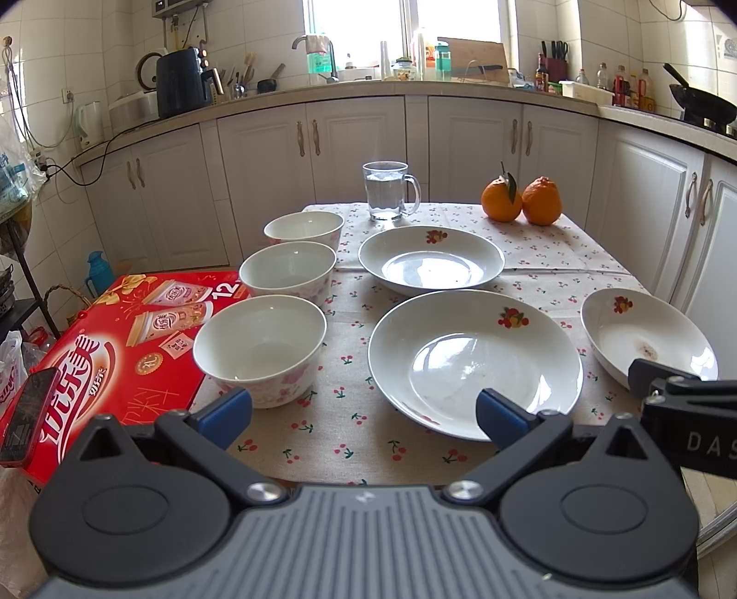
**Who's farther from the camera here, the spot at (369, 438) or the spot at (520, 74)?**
Of the two, the spot at (369, 438) and the spot at (520, 74), the farther is the spot at (520, 74).

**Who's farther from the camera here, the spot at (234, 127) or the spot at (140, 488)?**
Of the two, the spot at (234, 127) and the spot at (140, 488), the farther is the spot at (234, 127).

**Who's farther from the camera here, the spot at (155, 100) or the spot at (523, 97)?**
Of the two, the spot at (155, 100) and the spot at (523, 97), the farther is the spot at (155, 100).

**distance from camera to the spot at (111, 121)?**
Seen from the camera, the spot at (111, 121) lies at a depth of 1142 mm.

